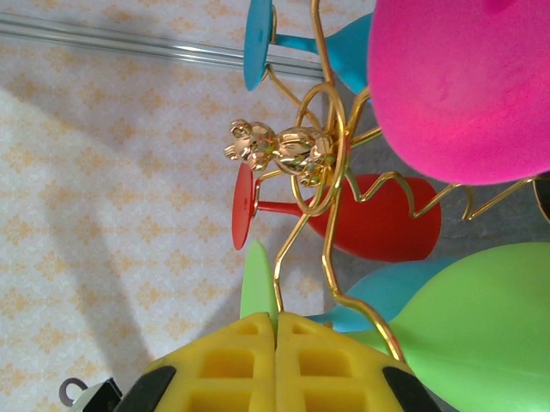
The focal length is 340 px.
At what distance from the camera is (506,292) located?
118mm

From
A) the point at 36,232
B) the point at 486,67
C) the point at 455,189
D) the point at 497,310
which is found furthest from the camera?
the point at 36,232

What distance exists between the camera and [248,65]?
252mm

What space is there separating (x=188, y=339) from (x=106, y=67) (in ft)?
2.04

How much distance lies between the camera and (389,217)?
0.897 ft

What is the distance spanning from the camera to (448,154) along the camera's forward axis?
0.235 ft

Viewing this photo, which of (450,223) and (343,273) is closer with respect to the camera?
(450,223)

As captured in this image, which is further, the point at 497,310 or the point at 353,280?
the point at 353,280

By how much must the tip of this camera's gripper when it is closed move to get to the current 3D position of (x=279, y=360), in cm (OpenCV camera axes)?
(0.0, -0.4, -2.8)

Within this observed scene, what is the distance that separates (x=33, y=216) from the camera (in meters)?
0.66

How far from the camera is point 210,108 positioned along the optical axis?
2.572 ft

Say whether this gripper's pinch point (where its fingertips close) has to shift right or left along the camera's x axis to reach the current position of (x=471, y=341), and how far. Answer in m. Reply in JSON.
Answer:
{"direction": "right", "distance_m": 0.066}

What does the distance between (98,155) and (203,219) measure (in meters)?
0.26

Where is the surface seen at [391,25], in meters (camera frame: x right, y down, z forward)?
(0.031, -0.048, 0.090)

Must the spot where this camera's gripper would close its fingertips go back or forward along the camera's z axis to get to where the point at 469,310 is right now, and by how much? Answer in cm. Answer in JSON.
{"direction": "forward", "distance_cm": 2.6}

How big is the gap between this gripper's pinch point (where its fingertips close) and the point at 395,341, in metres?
0.03

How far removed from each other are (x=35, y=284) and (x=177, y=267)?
0.27m

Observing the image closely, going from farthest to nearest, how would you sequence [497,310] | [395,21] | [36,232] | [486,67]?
[36,232] > [497,310] > [395,21] > [486,67]

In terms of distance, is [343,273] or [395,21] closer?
[395,21]

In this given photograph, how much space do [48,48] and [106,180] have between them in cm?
29.2

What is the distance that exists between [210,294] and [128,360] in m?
0.21

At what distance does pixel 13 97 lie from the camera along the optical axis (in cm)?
66.1

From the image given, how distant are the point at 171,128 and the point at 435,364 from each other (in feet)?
2.42

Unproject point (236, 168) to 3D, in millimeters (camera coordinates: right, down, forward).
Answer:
(-99, -82, 797)

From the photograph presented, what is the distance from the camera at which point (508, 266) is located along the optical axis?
12.7 cm

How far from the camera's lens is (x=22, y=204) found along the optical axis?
25.87 inches

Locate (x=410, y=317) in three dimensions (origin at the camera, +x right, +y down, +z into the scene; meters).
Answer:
(0.051, 0.044, 0.129)
